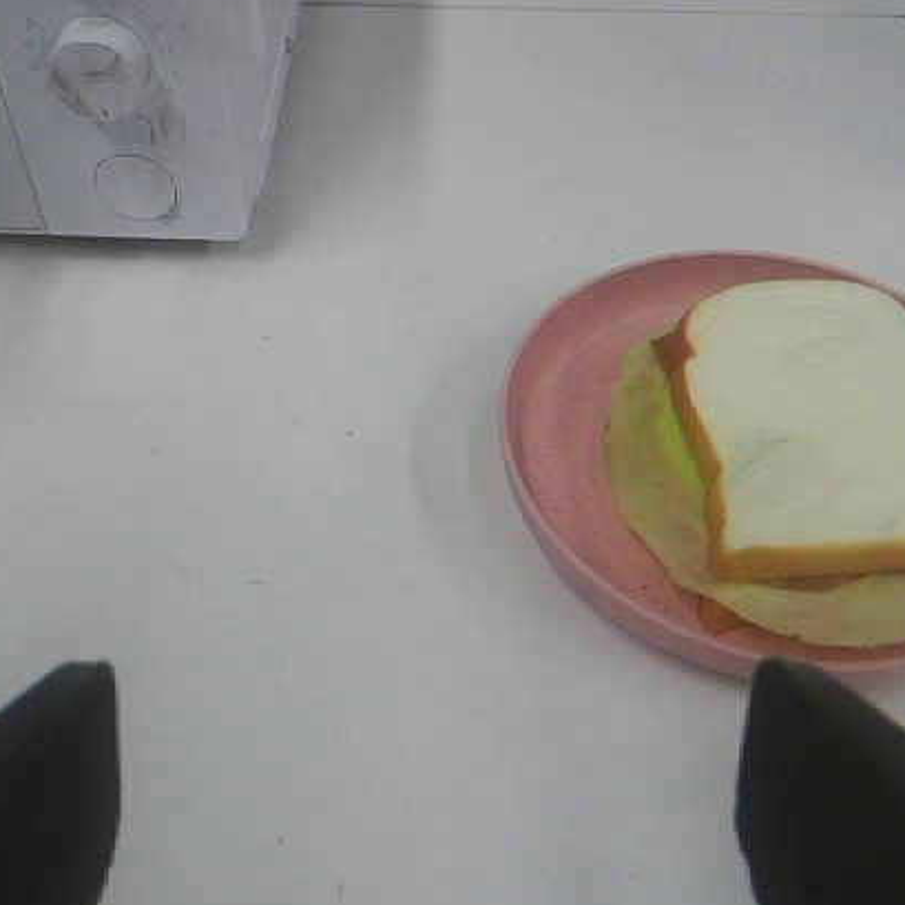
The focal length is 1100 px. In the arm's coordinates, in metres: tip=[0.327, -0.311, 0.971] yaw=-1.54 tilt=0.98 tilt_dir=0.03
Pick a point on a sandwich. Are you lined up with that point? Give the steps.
Sandwich: pixel (804, 467)
Spot straight below the gripper: below the picture
Gap right in the picture ≈ 0.135 m
Gap up in the picture ≈ 0.176 m
Picture right, in the arm's axes = (cos(yaw), sin(yaw)) = (cos(-1.54), sin(-1.54)) = (0.031, -1.000)
Picture up, in the arm's axes = (-sin(yaw), cos(yaw)) = (1.000, 0.031)
Move = gap right × picture right + gap up × picture up = 0.135 × (0.031, -1.000) + 0.176 × (1.000, 0.031) = (0.180, -0.130) m
Goal = tip + move = (0.327, -0.311) + (0.180, -0.130) = (0.507, -0.441) m
Length of the move = √(0.180² + (-0.130)²) = 0.222 m
Lined up (within 0.02 m)? 0.222 ≥ 0.02, so no
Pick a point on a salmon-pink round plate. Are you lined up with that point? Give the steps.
Salmon-pink round plate: pixel (563, 372)
Spot straight below the gripper: below the picture
Gap right in the picture ≈ 0.063 m
Gap up in the picture ≈ 0.256 m
Picture right, in the arm's axes = (cos(yaw), sin(yaw)) = (cos(-1.54), sin(-1.54)) = (0.031, -1.000)
Picture up, in the arm's axes = (-sin(yaw), cos(yaw)) = (1.000, 0.031)
Move = gap right × picture right + gap up × picture up = 0.063 × (0.031, -1.000) + 0.256 × (1.000, 0.031) = (0.258, -0.055) m
Goal = tip + move = (0.327, -0.311) + (0.258, -0.055) = (0.585, -0.366) m
Length of the move = √(0.258² + (-0.055)²) = 0.264 m
Lined up (within 0.02 m)? 0.264 ≥ 0.02, so no
